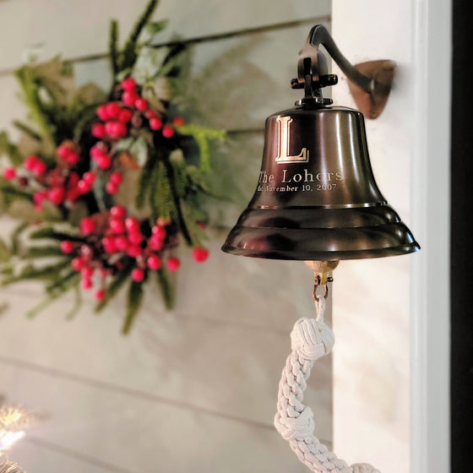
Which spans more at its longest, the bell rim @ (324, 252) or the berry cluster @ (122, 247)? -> The berry cluster
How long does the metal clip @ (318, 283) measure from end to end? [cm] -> About 2.5 cm
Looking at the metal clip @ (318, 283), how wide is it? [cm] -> About 1.4 cm
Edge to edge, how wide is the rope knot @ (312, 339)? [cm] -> About 3.7 cm
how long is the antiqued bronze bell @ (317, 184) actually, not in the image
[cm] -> About 20.6 cm
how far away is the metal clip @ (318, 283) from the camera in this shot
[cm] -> About 74.9 cm
